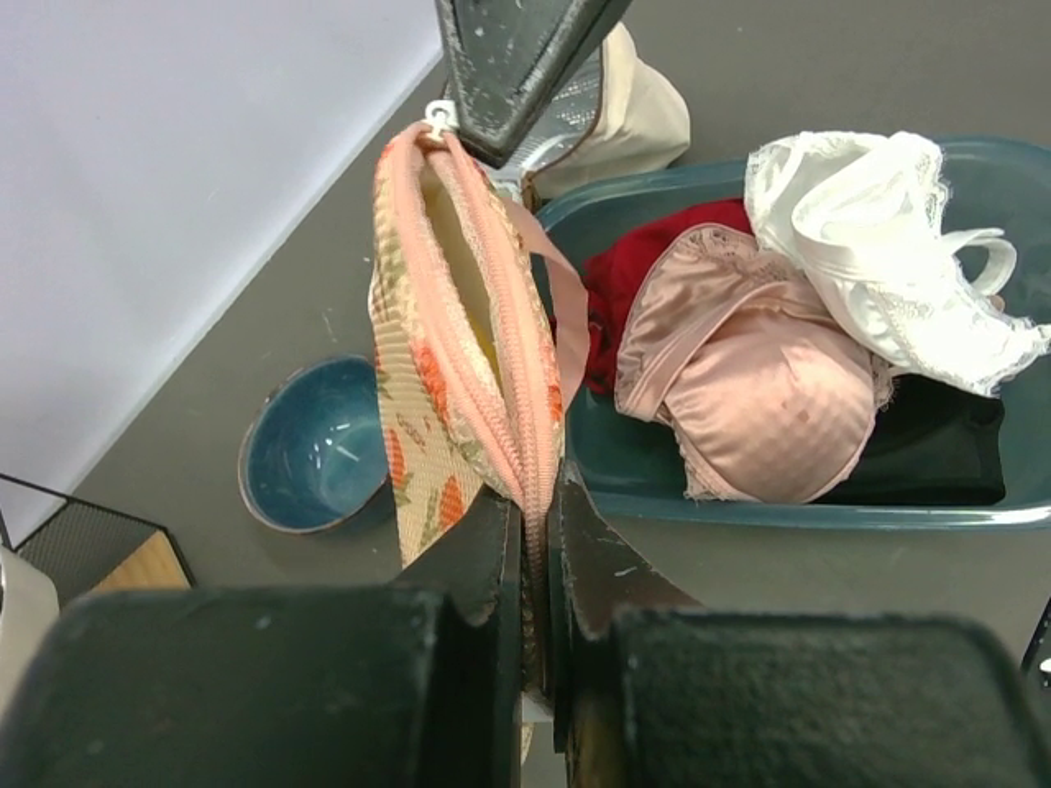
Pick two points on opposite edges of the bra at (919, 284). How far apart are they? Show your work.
Real size ≈ 17.5 cm
Edge pixels: (802, 135), (997, 384)
Size in pixels = √((997 - 802)² + (384 - 135)²) = 316 px
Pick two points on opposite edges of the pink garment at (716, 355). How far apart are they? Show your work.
Real size ≈ 16.0 cm
Edge pixels: (646, 278), (835, 484)
Size in pixels = √((835 - 646)² + (484 - 278)²) = 280 px
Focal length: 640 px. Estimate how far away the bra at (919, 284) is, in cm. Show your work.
Depth = focal length · real size / size in pixels = 640 · 17.5 / 316 = 35.4 cm
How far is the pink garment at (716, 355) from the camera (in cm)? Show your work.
Depth = focal length · real size / size in pixels = 640 · 16.0 / 280 = 36.6 cm
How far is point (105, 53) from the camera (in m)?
0.53
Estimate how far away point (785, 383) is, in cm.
32.4
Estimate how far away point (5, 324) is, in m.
0.55
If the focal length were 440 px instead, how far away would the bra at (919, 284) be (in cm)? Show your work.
Depth = focal length · real size / size in pixels = 440 · 17.5 / 316 = 24.4 cm
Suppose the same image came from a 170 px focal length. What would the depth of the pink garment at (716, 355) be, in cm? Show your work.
Depth = focal length · real size / size in pixels = 170 · 16.0 / 280 = 9.7 cm
